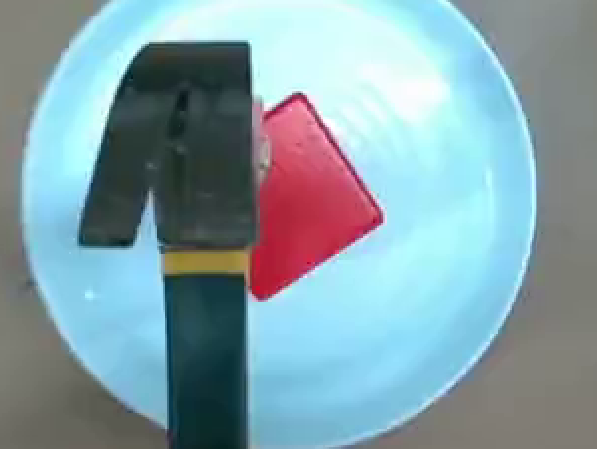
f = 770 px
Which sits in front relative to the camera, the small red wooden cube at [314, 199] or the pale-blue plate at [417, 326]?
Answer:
The small red wooden cube
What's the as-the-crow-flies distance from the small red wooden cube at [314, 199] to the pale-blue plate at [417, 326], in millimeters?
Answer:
79 mm
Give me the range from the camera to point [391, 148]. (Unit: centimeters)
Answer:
29.4 cm
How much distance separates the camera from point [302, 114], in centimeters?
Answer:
24.7 cm
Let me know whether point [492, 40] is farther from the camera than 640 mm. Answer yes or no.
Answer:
No
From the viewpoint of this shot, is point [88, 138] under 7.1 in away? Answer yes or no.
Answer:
No
